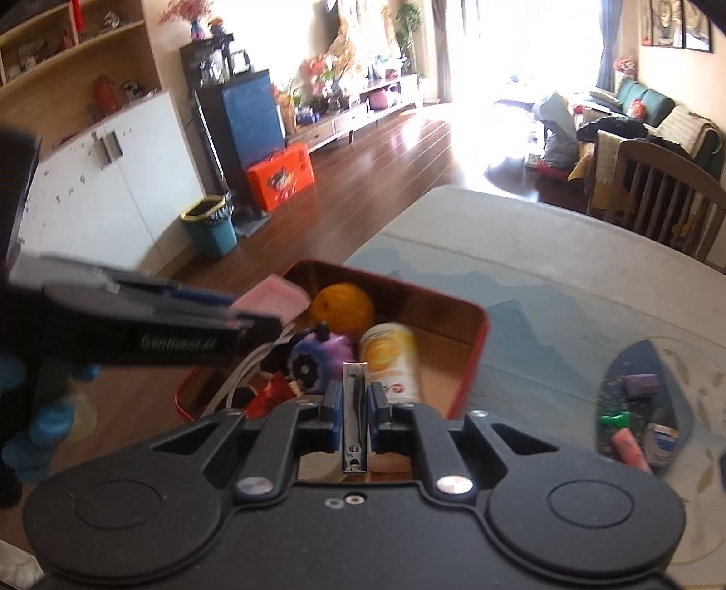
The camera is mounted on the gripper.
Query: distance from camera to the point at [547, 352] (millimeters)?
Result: 278 mm
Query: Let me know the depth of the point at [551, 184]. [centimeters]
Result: 204.5 cm
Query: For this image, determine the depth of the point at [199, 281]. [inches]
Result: 66.1 in
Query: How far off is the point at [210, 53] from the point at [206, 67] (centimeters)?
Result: 12.6 cm
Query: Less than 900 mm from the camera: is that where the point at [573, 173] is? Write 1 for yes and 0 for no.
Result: 0
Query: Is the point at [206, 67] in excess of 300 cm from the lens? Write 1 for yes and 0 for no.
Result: 0
